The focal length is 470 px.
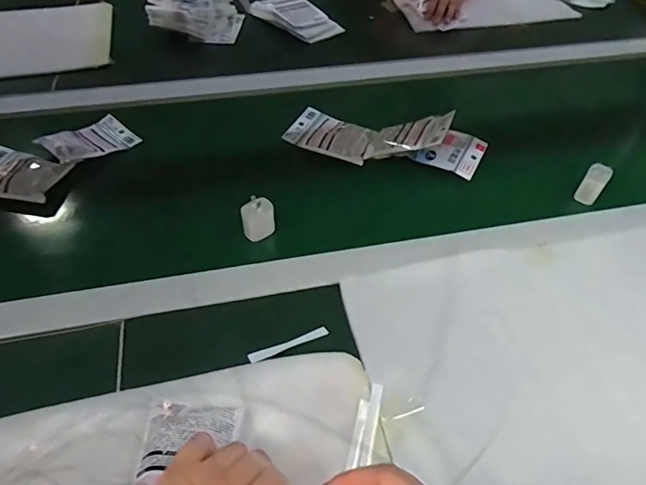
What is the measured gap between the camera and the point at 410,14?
3.365ft

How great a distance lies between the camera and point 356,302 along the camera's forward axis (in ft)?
1.820

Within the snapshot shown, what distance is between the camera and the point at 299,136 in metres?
0.749

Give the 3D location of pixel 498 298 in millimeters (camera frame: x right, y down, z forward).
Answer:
(202, 65, 537)

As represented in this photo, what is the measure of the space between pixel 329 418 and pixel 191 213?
1.486 ft

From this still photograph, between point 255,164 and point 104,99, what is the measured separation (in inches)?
12.23

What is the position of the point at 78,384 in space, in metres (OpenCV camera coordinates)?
(-0.267, 0.155, 0.510)

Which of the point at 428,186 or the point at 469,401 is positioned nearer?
the point at 469,401

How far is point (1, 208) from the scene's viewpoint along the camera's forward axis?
0.669 m

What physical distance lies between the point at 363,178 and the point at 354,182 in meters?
0.016

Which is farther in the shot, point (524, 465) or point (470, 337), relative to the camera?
point (470, 337)

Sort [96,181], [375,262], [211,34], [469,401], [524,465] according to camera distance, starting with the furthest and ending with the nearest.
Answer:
[211,34]
[96,181]
[375,262]
[469,401]
[524,465]

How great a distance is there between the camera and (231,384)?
0.466 metres

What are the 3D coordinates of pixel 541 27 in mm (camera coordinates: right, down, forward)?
(494, -484, 1052)

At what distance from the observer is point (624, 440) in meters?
0.442

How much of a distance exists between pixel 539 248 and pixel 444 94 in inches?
22.62

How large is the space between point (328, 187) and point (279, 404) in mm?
380

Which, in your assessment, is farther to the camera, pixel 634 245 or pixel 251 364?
pixel 634 245

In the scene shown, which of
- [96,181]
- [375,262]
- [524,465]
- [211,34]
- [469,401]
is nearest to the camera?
[524,465]

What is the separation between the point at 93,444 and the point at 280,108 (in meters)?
0.566

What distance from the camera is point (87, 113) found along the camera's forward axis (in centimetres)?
81.8

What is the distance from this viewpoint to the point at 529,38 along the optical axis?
3.420ft

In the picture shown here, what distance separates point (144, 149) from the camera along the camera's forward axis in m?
0.736
